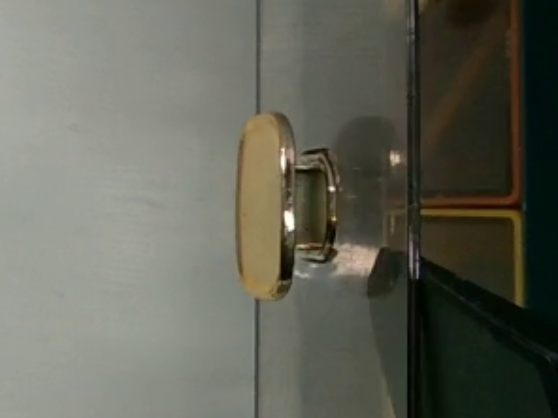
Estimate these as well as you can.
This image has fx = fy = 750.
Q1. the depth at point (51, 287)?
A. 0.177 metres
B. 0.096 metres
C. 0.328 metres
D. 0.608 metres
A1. C

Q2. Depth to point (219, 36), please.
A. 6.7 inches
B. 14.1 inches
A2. B

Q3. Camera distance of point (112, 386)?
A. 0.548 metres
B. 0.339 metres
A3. B

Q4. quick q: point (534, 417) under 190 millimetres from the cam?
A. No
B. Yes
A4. B

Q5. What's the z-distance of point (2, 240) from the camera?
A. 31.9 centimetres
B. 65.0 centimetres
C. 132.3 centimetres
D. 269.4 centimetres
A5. A

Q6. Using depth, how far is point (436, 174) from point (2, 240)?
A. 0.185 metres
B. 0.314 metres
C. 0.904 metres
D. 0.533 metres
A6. A

